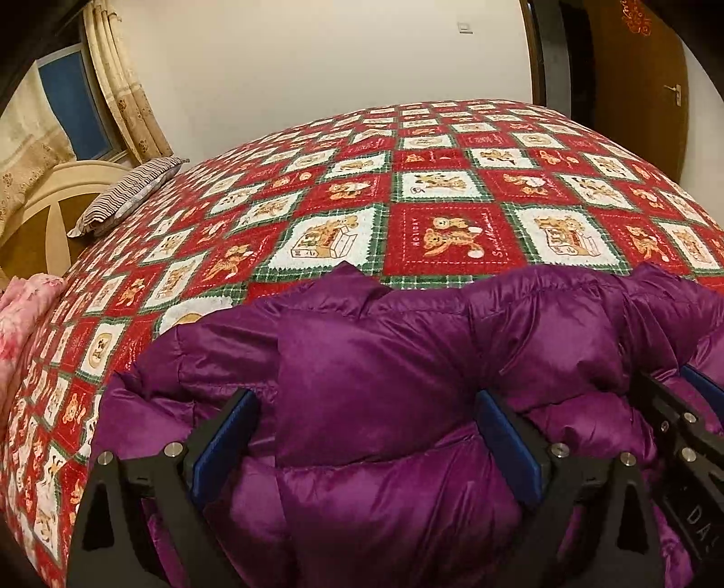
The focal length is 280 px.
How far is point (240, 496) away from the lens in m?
0.07

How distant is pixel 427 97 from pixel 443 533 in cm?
193.9

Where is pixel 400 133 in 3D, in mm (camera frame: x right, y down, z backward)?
(66, -330, -435)

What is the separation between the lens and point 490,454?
0.08m

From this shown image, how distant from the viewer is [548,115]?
0.47 meters

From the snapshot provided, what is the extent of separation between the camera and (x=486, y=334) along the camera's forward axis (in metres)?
0.10

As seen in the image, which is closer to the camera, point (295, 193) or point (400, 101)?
point (295, 193)

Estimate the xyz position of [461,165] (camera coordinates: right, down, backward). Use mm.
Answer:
(114, -172, -281)

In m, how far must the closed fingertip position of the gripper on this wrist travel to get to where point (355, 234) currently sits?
0.12

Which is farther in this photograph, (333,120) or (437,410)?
(333,120)

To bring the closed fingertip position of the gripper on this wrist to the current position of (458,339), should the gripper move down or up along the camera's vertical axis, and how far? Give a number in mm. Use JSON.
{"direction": "up", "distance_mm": 25}

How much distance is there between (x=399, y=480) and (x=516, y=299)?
0.253 feet

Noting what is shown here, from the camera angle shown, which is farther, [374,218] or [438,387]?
[374,218]

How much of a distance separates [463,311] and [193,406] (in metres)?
0.13

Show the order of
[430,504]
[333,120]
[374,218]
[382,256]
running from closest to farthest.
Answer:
1. [430,504]
2. [382,256]
3. [374,218]
4. [333,120]

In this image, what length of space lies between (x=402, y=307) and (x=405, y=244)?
10.2 cm

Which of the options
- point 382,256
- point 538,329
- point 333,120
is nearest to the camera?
point 538,329

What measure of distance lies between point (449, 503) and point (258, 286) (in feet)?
0.58

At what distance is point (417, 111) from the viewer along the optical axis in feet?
2.00

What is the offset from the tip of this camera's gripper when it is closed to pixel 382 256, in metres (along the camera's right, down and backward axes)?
(0.012, -0.072, -0.053)

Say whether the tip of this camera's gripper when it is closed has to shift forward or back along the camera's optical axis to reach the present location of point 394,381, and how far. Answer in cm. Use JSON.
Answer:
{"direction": "back", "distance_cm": 4.5}

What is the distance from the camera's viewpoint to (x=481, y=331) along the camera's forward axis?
0.313 feet

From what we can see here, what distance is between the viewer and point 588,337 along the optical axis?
0.250ft

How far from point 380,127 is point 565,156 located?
0.38 meters

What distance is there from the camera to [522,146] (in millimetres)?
313

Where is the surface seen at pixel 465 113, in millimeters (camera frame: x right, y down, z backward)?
(247, -485, -521)

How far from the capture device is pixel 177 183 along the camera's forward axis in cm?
78.2
